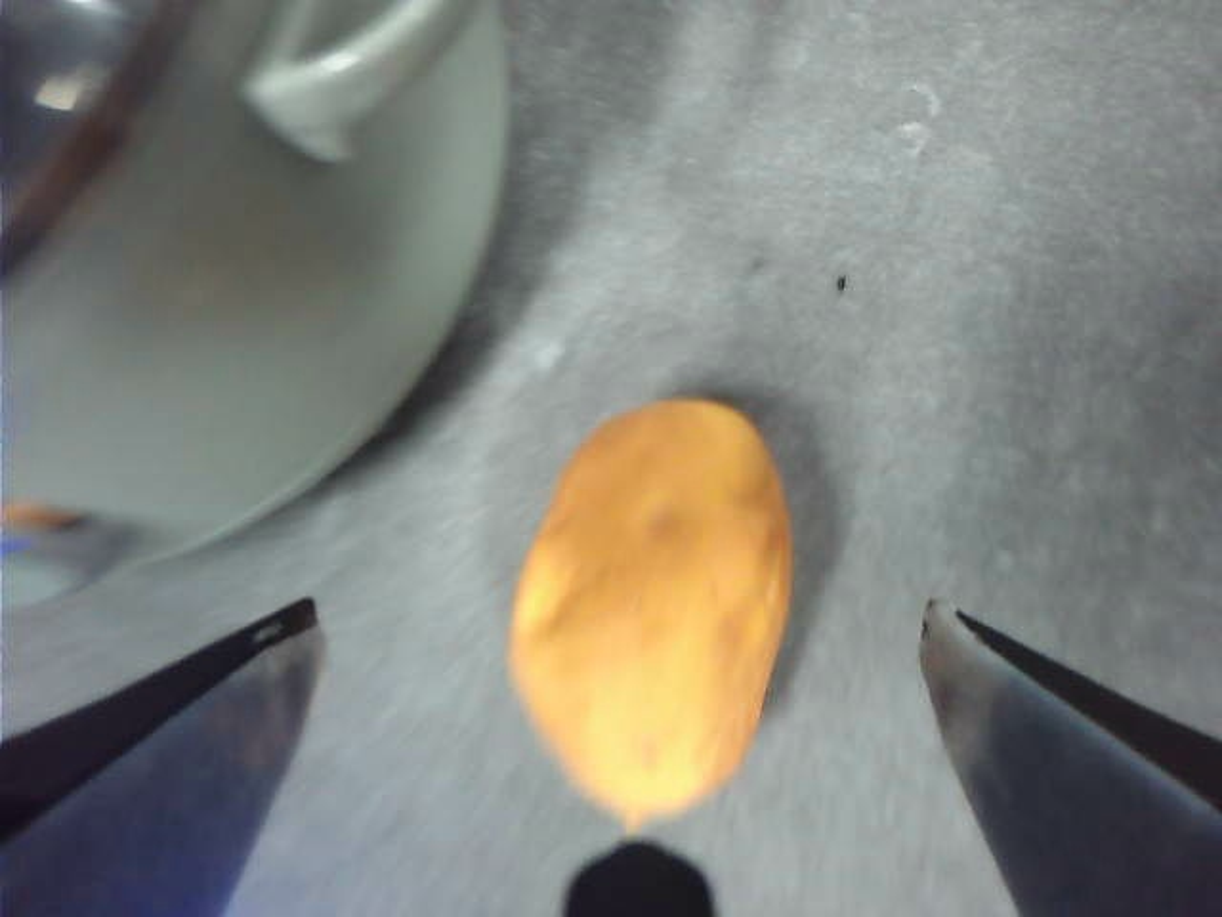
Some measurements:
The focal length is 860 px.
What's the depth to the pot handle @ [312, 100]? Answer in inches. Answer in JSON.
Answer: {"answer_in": 5.9}
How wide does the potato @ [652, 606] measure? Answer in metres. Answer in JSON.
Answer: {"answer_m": 0.059}
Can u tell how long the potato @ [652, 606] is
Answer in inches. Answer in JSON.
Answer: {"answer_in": 3.6}
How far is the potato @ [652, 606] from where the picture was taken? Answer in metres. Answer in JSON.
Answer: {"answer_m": 0.178}
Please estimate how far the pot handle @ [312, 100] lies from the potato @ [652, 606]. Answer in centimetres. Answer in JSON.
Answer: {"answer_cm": 11.4}
